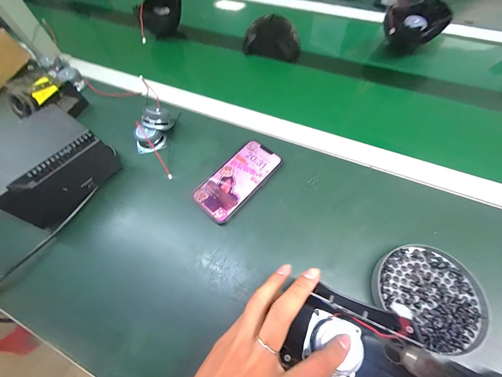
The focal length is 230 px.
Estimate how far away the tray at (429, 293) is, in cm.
27.5
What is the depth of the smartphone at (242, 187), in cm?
36.5
